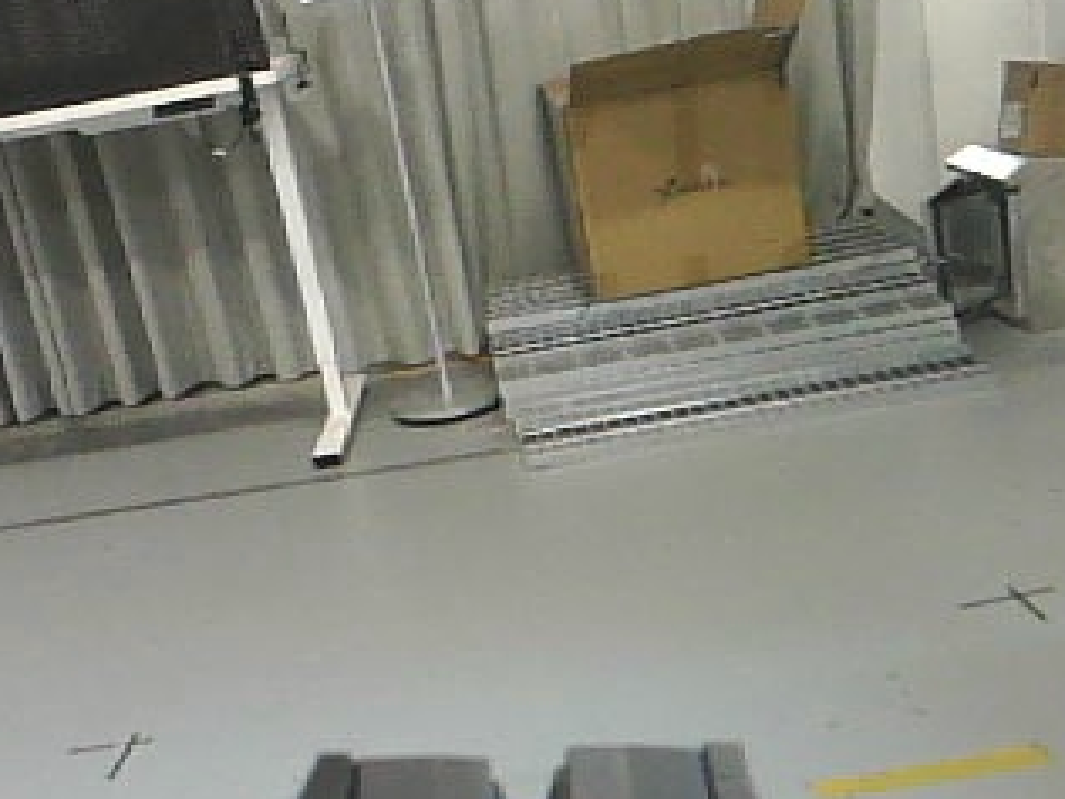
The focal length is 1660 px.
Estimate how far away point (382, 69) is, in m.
3.818
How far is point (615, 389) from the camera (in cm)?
346.9
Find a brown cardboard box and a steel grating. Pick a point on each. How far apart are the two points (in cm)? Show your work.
Brown cardboard box: at (679, 143), depth ≈ 357.1 cm
Steel grating: at (598, 379), depth ≈ 346.2 cm
Gap in the image plane ≈ 54.1 cm
Depth gap = 357.1 - 346.2 = 10.9 cm
Distance = √(gap in the image plane² + depth gap²) = √(54.1² + 10.9²) = 55.2 cm
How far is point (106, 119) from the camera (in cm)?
343.4
